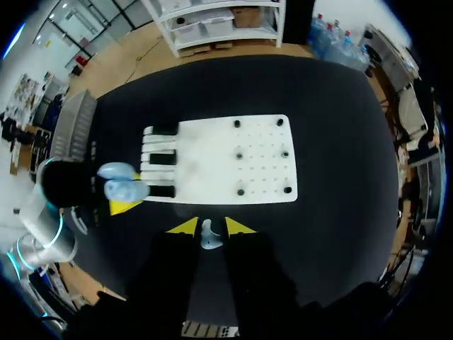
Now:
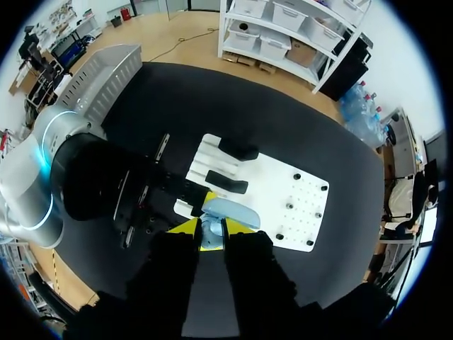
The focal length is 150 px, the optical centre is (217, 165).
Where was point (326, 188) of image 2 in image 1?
[283, 121]
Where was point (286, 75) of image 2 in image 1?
[244, 43]
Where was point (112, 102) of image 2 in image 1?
[86, 139]
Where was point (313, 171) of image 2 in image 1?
[261, 112]
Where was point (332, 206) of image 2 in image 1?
[304, 139]
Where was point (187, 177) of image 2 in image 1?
[140, 168]
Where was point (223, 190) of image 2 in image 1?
[168, 166]
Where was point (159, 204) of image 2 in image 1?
hidden
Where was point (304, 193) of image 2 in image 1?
[255, 137]
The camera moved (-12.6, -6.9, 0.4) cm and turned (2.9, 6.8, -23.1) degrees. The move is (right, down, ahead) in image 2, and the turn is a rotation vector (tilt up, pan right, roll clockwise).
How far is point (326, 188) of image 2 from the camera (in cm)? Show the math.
In image 1: (283, 121)
Lens distortion: too large to triangulate
Depth ≈ 25.6 cm
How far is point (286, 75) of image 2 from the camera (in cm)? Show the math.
In image 1: (244, 43)
Lens distortion: too large to triangulate
Depth ≈ 132.8 cm
